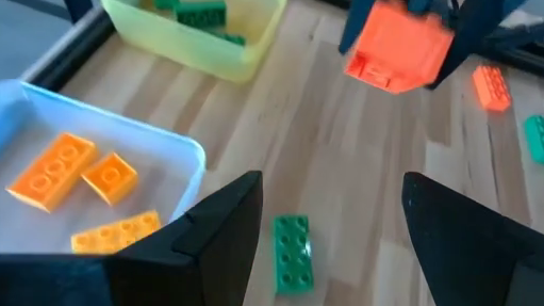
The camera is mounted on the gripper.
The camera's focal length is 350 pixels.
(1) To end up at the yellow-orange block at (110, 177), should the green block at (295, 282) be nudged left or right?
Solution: left
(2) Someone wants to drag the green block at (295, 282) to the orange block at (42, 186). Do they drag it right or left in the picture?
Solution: left
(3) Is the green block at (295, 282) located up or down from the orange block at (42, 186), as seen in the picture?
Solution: down
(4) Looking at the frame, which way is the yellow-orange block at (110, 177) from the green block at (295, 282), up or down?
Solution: up
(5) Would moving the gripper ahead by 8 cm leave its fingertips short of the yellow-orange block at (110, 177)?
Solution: yes
